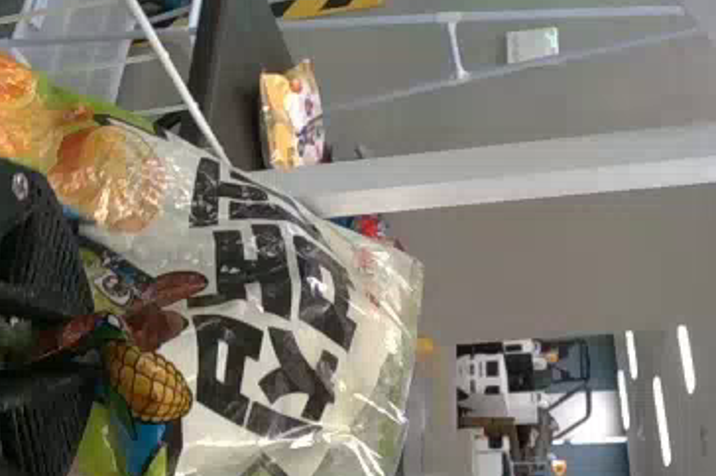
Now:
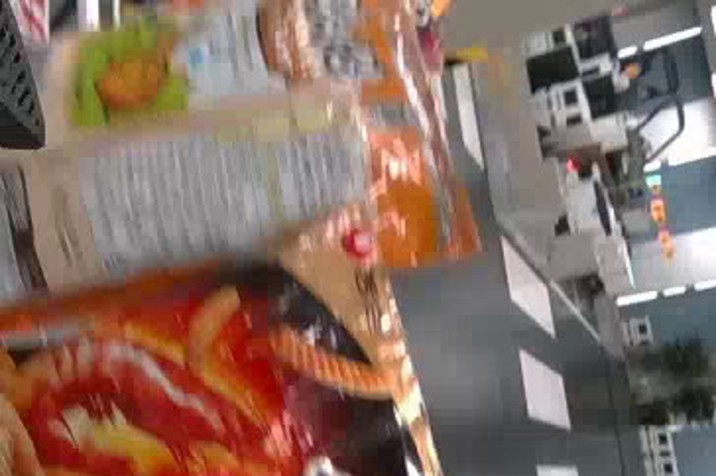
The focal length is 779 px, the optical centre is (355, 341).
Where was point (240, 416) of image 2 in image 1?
out of view
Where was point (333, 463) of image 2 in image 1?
out of view
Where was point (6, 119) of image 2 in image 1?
moved
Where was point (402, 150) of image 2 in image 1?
out of view
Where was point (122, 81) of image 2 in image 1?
out of view
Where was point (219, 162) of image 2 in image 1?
out of view
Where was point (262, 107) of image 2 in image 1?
out of view
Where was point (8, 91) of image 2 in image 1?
moved
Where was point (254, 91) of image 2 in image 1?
out of view
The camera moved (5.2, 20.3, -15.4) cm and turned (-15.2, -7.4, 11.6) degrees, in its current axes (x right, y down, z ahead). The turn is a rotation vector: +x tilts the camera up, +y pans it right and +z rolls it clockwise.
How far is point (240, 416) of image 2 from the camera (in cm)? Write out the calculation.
Same point in image 1: out of view, so can't triangulate
Estimated depth: about 28.1 cm
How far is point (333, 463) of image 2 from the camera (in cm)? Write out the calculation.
Same point in image 1: out of view, so can't triangulate
Estimated depth: about 28.2 cm
